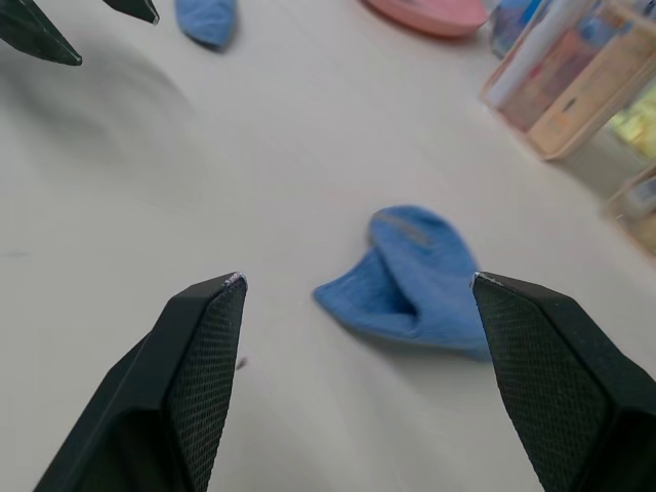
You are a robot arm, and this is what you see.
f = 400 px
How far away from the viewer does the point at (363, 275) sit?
22.5 centimeters
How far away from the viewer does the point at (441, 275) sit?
23.5 centimeters
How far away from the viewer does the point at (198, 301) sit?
7.5 centimeters
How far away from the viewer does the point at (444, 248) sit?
25.7 centimeters
